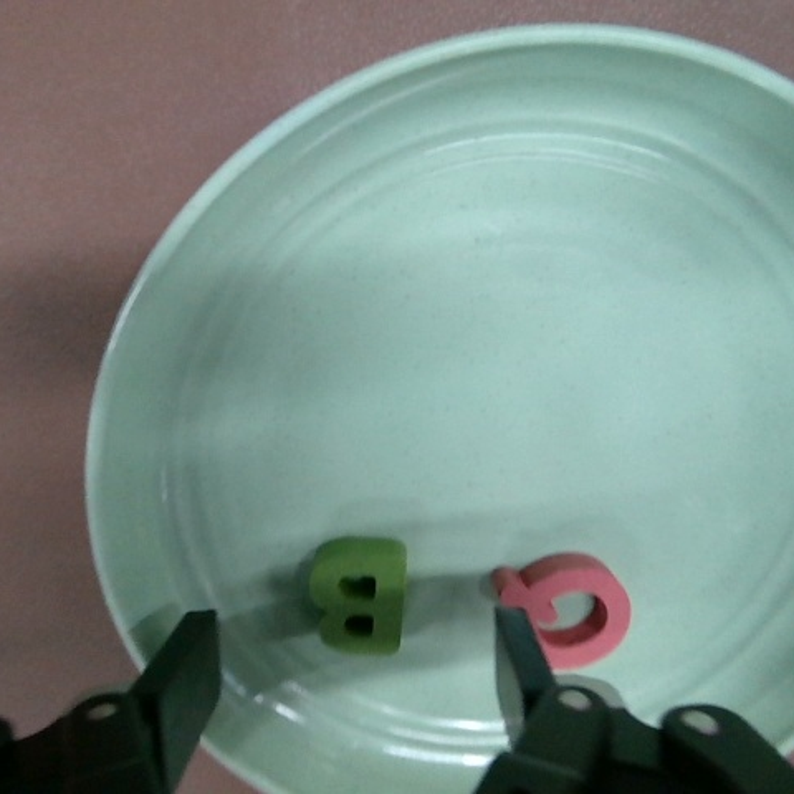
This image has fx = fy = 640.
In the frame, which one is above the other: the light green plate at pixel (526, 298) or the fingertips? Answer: the light green plate at pixel (526, 298)
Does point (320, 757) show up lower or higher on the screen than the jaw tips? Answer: lower
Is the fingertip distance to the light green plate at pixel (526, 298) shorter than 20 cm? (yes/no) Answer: yes
